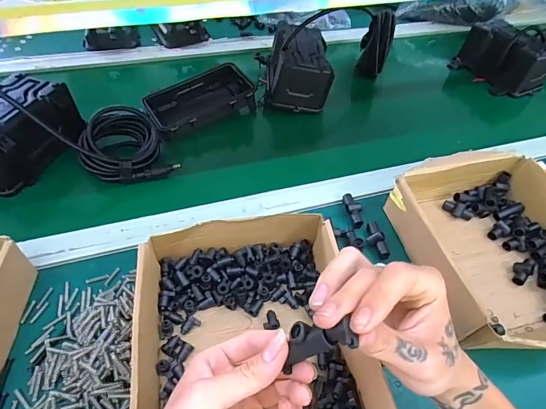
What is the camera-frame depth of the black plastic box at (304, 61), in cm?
64.5
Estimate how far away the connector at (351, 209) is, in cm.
49.1
